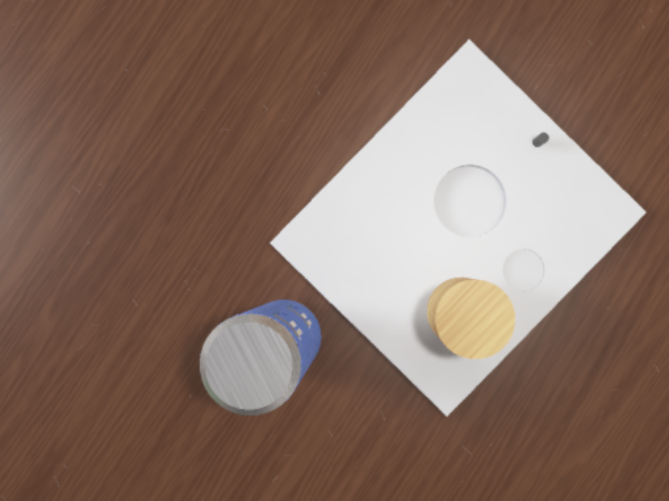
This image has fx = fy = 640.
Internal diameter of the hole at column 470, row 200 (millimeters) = 52
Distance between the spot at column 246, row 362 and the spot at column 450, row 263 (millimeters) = 179
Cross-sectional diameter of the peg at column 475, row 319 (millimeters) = 49
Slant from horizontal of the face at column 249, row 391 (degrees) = 0
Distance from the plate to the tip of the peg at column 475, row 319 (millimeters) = 64
